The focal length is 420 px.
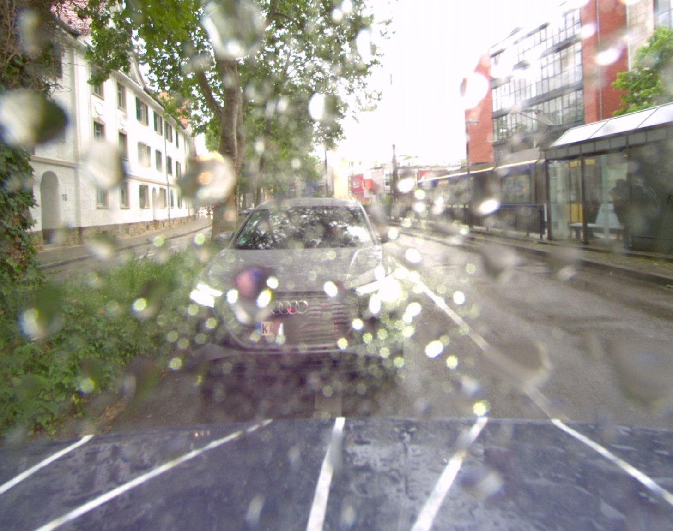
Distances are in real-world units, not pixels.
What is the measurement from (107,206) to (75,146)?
13.6 ft

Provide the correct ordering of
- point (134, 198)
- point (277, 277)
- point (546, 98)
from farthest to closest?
point (546, 98) → point (134, 198) → point (277, 277)

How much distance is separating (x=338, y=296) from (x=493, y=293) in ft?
16.3

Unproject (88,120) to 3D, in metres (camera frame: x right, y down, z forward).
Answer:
(-12.45, -7.29, 20.38)

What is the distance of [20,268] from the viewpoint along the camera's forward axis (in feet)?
11.8

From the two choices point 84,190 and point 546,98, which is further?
point 546,98

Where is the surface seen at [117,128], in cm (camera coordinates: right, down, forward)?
(-1280, -803, 2375)

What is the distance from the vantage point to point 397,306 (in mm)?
3570

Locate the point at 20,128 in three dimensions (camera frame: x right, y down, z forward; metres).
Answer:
(-2.68, -1.16, 3.46)

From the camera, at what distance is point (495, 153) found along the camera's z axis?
146ft

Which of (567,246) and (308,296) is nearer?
(308,296)

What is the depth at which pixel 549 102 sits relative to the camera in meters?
38.7

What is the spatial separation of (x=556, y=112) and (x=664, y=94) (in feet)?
40.0

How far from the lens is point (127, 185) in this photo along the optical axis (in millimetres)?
25636

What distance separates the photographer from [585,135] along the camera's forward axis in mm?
10642

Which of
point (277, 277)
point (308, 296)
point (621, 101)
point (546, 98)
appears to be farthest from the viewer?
point (546, 98)

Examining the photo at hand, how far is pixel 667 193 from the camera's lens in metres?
7.95

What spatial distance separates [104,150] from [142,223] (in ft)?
22.8

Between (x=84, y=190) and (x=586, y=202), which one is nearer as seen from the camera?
(x=586, y=202)

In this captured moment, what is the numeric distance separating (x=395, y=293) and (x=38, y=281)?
3.05m

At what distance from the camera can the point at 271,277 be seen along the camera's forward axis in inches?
146

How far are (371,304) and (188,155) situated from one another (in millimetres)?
47972

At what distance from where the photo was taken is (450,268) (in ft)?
33.3
